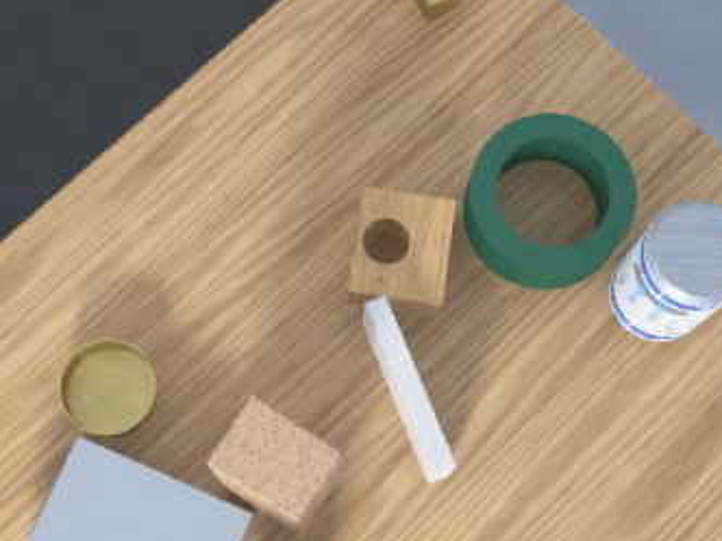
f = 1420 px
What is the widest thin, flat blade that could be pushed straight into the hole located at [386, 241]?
0.032 m
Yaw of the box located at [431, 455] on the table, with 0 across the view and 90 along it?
68 degrees
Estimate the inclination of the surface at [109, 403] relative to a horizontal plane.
0 degrees
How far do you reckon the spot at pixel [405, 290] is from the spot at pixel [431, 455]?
0.116 m
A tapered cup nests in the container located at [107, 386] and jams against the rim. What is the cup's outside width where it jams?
0.061 m
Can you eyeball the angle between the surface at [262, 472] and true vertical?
90 degrees
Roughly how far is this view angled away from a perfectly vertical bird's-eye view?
14 degrees
